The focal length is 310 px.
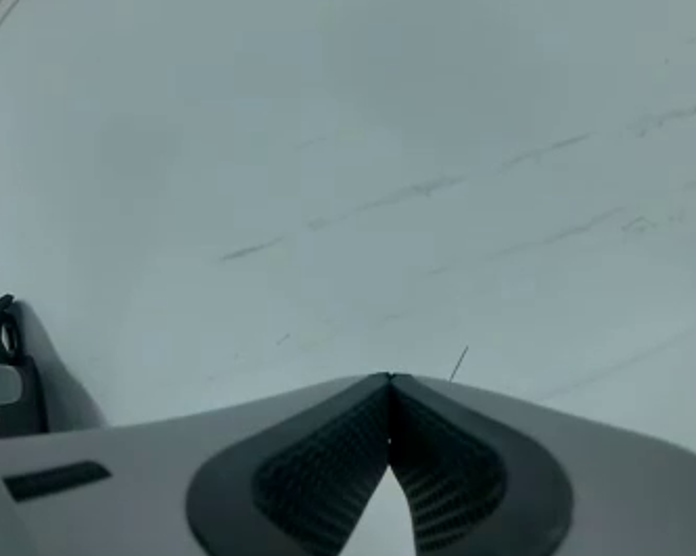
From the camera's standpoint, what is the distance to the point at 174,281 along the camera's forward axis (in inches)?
19.54

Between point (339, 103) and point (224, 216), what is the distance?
0.762ft

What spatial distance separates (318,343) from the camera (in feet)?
1.455

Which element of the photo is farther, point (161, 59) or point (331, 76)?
point (161, 59)

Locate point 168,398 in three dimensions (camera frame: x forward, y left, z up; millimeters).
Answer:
(541, 323, -220)

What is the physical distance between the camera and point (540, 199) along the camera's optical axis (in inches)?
13.39

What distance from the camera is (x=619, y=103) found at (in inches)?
11.28

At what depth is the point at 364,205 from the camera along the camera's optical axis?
399mm

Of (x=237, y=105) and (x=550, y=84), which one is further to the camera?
(x=237, y=105)

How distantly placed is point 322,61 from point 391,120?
0.138m

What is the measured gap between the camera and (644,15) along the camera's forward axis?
242 millimetres

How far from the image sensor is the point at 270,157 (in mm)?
423

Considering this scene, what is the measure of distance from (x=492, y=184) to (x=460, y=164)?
4.8 cm

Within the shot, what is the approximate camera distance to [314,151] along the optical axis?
1.331 ft

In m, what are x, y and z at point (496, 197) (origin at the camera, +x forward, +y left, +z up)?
(0.355, -0.184, 0.098)

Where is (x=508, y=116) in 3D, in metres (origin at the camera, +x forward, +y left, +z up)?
(0.333, -0.202, 0.204)

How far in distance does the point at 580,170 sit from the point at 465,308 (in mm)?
236

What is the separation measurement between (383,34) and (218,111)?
273 millimetres

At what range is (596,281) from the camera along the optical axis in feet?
1.101

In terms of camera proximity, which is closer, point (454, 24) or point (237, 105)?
point (454, 24)

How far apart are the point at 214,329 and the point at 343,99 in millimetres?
389
